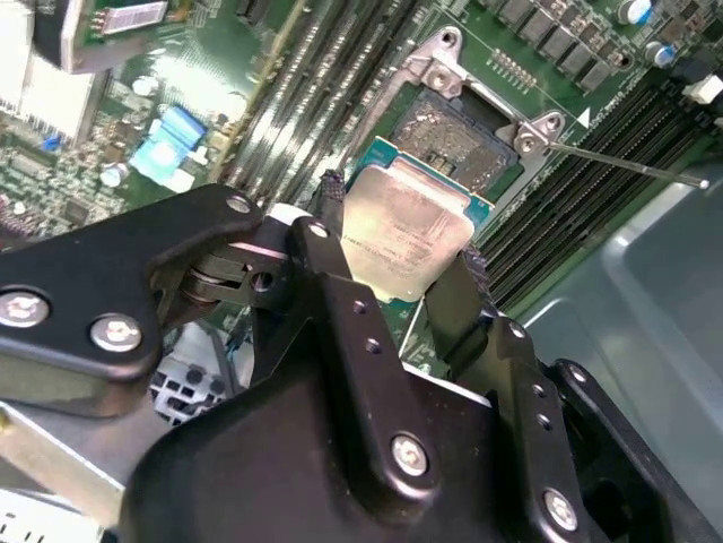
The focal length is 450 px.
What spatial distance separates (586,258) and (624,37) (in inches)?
3.90

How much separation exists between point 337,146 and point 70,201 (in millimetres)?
134

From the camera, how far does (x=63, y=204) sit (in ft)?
0.71

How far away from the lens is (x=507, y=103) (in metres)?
0.18

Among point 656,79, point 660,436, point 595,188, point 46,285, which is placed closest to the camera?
point 46,285

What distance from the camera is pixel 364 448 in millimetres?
61

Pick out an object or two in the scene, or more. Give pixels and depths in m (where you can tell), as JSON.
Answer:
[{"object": "cpu", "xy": [414, 220], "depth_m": 0.142}, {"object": "thin locking lever", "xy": [633, 165]}]

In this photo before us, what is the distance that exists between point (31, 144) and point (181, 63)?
8.4cm

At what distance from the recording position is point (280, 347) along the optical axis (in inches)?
3.76

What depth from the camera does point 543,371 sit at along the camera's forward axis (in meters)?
0.12

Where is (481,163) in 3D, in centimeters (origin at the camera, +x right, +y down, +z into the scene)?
(5.3, -4.6, 19.4)

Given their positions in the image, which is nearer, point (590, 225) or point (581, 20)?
point (581, 20)

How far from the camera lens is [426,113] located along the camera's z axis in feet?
0.60

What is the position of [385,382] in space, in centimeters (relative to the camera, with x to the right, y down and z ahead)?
(0.4, 1.8, 7.2)

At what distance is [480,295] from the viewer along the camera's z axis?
0.436 ft

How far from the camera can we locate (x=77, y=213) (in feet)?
0.72

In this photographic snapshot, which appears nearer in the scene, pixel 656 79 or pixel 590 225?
pixel 656 79

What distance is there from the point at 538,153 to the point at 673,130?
0.178 feet
